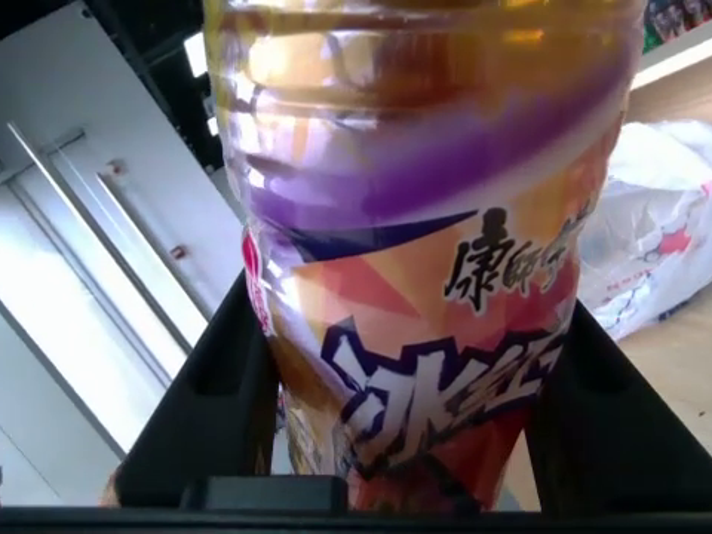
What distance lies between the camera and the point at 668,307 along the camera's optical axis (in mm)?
436

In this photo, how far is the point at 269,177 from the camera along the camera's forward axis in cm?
6.6

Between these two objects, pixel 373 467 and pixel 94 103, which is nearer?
pixel 373 467

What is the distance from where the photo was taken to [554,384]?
0.084 metres

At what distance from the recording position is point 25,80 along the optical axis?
2936 millimetres

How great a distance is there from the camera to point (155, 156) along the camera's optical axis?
3.150 meters

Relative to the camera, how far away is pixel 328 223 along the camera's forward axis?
6.6cm

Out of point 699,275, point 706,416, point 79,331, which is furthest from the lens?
point 79,331

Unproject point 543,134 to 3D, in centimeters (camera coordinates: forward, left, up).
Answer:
(6.0, -2.3, 1.7)

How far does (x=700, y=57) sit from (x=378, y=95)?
2.187ft

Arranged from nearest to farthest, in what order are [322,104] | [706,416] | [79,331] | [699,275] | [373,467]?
[322,104]
[373,467]
[706,416]
[699,275]
[79,331]

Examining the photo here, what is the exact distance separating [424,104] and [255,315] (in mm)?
55

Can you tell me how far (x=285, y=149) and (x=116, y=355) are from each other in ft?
11.152

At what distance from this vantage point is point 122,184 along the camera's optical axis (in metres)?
3.102

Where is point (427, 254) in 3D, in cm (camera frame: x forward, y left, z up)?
(6.6, -1.0, 0.2)

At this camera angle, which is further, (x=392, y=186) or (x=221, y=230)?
(x=221, y=230)

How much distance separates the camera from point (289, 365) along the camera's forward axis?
86mm

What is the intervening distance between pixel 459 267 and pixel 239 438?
0.041 meters

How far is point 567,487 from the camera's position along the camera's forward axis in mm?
76

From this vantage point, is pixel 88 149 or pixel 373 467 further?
pixel 88 149

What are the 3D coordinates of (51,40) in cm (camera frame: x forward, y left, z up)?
(296.3, 187.9, 139.6)

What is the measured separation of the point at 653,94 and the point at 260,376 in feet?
2.758
